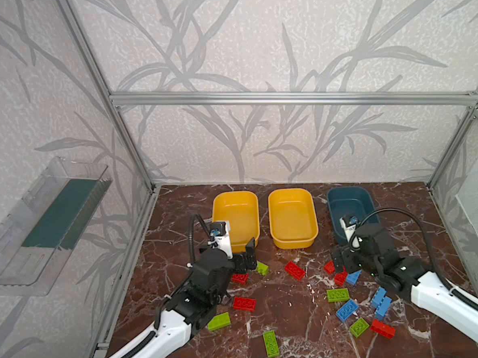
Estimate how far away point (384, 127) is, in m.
1.069
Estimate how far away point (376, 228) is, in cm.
63.5
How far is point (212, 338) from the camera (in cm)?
84.8
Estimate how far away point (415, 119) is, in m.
1.053
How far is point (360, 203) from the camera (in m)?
1.156
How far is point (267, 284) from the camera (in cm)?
95.3
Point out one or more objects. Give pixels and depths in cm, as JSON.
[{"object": "blue lego", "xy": [347, 309], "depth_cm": 88.3}, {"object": "green lego", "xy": [334, 296], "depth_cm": 90.9}, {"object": "green lego", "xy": [360, 326], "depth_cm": 85.1}, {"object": "long green lego", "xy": [271, 343], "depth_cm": 81.8}]
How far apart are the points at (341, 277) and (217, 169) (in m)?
0.649
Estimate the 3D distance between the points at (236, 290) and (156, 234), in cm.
38.5
